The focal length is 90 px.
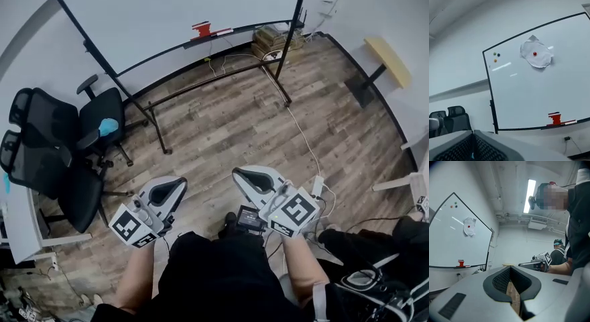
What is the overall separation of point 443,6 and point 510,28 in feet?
4.590

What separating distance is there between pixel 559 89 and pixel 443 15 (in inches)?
93.13

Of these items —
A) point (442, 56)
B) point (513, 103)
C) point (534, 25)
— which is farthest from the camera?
point (442, 56)

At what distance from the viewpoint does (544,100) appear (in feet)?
2.651

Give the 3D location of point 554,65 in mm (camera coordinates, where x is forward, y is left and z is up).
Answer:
(815, -394, 129)

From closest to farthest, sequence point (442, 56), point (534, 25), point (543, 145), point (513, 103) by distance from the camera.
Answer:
point (513, 103), point (543, 145), point (534, 25), point (442, 56)

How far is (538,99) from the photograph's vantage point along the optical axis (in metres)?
0.823

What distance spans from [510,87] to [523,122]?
14.06 inches

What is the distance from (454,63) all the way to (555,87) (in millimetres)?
1671

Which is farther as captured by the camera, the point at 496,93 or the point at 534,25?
the point at 534,25

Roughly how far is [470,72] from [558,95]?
1.269m

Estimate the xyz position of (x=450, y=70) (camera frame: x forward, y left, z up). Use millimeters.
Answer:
(1530, 1140, 225)

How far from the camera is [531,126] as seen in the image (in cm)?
80.8

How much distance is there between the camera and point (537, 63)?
2.806ft

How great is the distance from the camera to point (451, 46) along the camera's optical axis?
63.11 inches

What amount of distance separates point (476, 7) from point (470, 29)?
58.8cm

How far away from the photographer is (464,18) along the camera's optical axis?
163.0 cm

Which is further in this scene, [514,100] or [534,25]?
[534,25]

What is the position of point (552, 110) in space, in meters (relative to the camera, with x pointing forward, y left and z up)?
(0.781, -0.380, -0.244)

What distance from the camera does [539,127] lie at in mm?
785

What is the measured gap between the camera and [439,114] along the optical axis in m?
1.145

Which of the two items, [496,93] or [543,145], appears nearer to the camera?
[496,93]

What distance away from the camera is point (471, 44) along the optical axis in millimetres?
1509
